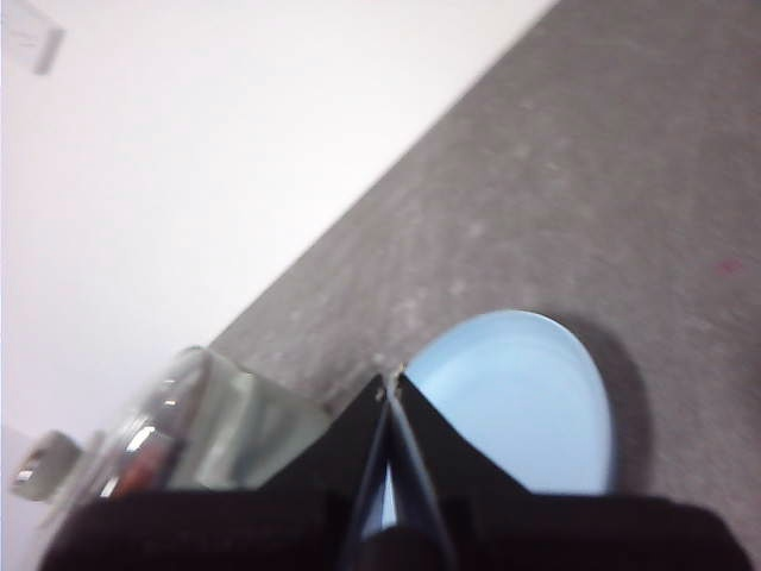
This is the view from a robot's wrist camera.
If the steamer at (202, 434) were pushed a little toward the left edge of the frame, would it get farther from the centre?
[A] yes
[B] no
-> [A] yes
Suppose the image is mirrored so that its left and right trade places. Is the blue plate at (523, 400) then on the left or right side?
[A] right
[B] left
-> [B] left
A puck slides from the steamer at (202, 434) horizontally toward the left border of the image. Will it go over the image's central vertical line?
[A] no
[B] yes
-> [A] no
